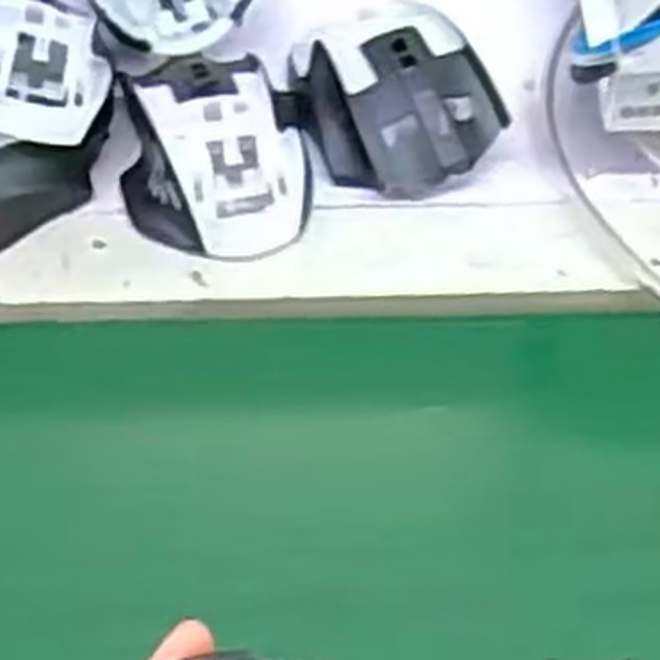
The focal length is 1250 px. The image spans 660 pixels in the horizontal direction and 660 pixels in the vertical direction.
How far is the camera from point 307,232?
0.493 metres

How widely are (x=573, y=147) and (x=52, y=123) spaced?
211mm

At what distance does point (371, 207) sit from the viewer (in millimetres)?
504

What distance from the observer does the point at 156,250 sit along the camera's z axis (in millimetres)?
485

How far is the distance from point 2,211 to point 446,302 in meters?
0.174

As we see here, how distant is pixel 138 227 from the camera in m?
0.492

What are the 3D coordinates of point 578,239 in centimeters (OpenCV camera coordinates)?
(9.6, -3.4, 49.2)

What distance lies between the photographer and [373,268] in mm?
483

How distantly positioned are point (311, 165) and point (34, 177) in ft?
0.368

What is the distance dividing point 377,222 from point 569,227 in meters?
0.075

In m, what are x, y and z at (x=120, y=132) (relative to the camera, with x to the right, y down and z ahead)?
(-0.088, -0.082, 0.530)

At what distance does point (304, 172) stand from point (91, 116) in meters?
0.085

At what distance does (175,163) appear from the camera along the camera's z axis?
1.569ft

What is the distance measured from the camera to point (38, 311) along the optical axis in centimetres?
47.4

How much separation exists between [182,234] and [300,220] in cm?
4.6

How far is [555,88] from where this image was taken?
53.6 centimetres

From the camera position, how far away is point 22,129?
1.554ft

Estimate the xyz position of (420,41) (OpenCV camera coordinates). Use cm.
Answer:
(3.6, -11.5, 51.6)
